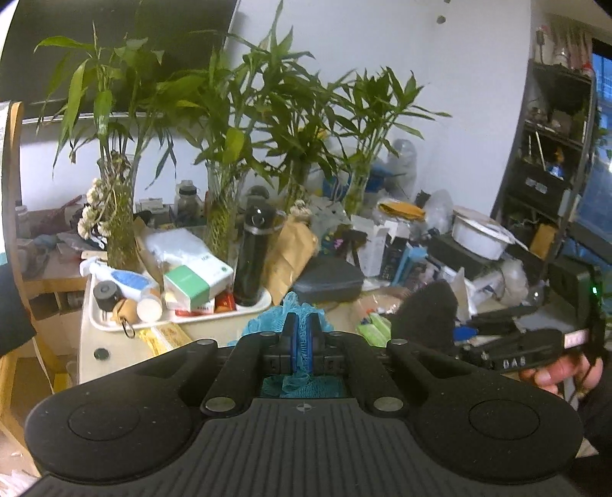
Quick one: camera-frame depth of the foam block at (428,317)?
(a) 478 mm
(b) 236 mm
b
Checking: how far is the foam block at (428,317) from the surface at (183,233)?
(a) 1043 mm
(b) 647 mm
b
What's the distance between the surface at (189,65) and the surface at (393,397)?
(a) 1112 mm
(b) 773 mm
a
